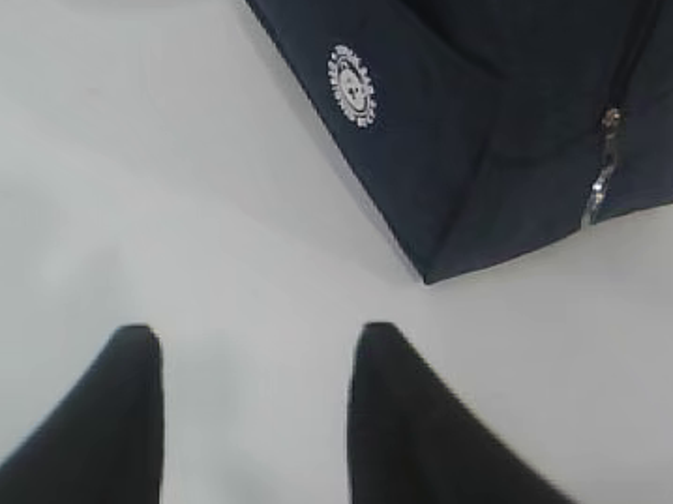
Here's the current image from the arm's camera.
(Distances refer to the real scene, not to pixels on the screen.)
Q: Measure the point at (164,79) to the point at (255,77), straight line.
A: approx. 4.7 cm
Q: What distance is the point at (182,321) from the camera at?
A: approx. 38.9 cm
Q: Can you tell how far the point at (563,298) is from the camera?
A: approx. 40.1 cm
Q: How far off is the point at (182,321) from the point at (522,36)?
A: approx. 18.5 cm
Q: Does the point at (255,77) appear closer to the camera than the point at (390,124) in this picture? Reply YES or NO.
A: NO
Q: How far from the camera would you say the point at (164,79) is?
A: approx. 45.7 cm
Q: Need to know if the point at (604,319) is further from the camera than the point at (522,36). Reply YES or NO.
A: YES
